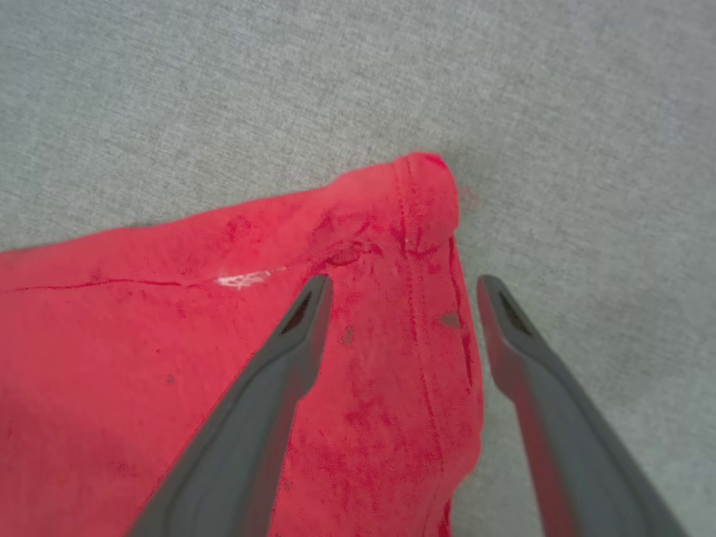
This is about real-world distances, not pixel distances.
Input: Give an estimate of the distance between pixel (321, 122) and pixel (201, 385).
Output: Approx. 109 mm
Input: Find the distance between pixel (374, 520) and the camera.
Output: Approx. 148 mm
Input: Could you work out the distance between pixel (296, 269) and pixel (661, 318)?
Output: Approx. 148 mm
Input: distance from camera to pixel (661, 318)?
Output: Approx. 135 mm
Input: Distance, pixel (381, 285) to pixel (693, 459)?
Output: Approx. 161 mm
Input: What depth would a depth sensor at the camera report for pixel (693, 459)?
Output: Approx. 142 mm
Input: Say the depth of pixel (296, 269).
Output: Approx. 136 mm
